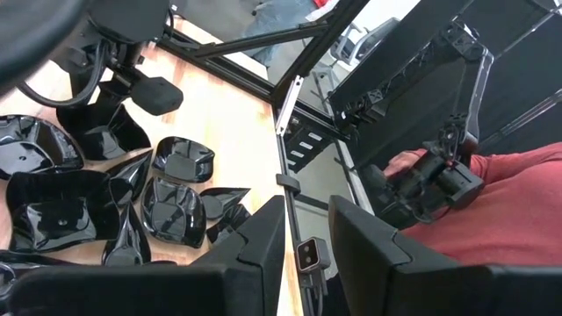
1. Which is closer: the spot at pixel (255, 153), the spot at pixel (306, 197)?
The spot at pixel (255, 153), it seems.
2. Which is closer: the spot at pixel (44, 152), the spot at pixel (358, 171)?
The spot at pixel (44, 152), it seems.
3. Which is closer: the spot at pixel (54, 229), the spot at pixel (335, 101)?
The spot at pixel (54, 229), it seems.
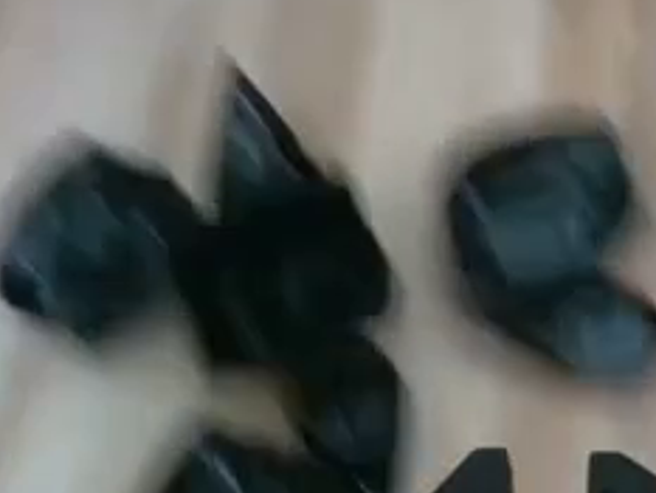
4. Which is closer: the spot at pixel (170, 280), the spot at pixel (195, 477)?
The spot at pixel (195, 477), it seems.
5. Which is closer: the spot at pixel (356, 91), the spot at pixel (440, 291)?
The spot at pixel (440, 291), it seems.
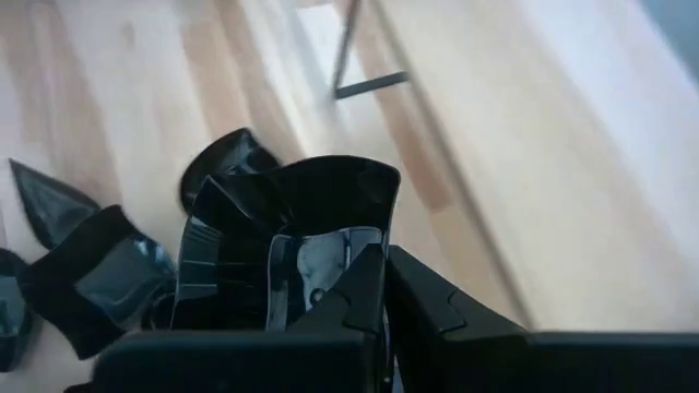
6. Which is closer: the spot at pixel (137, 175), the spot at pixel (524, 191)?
The spot at pixel (524, 191), it seems.
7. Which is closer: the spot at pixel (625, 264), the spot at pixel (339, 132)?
The spot at pixel (625, 264), it seems.
